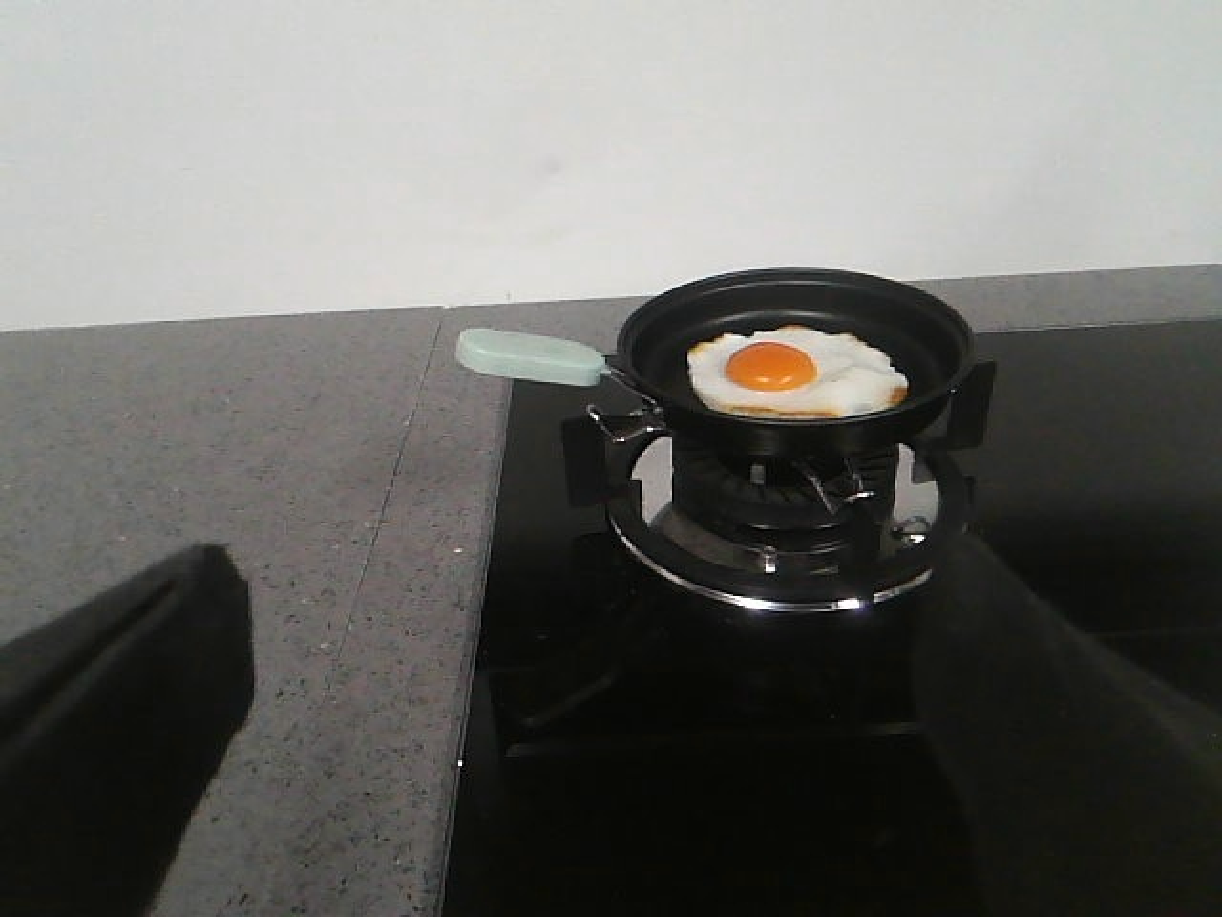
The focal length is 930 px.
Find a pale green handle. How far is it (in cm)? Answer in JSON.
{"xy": [510, 354], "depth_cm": 38.7}
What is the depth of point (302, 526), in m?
0.487
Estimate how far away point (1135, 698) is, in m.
0.073
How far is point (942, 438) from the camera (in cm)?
49.8
